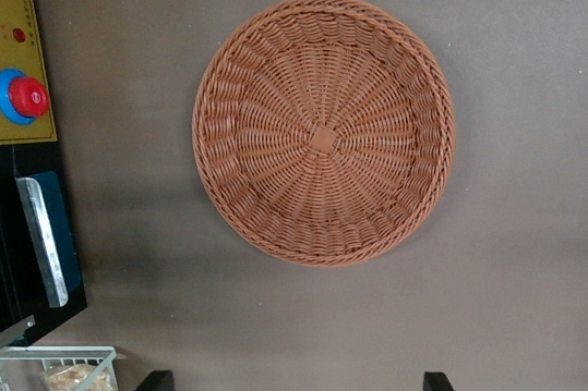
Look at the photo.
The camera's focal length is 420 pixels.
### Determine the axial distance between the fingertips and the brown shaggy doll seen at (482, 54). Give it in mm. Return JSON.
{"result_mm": null}

